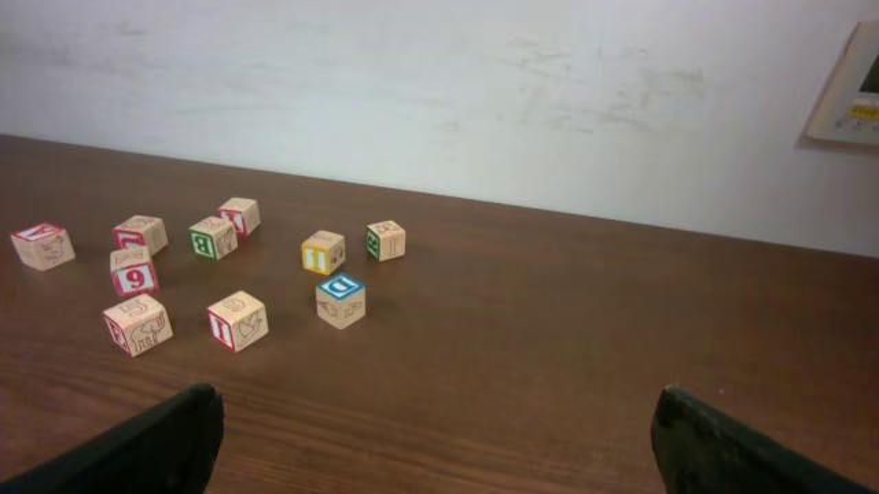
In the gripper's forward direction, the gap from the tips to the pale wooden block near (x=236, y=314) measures 21 centimetres.
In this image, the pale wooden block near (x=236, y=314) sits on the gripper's left.
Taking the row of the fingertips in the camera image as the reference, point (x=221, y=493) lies below it.
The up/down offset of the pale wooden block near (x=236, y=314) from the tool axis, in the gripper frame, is 11 centimetres down.
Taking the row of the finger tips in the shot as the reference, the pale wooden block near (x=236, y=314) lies above it.
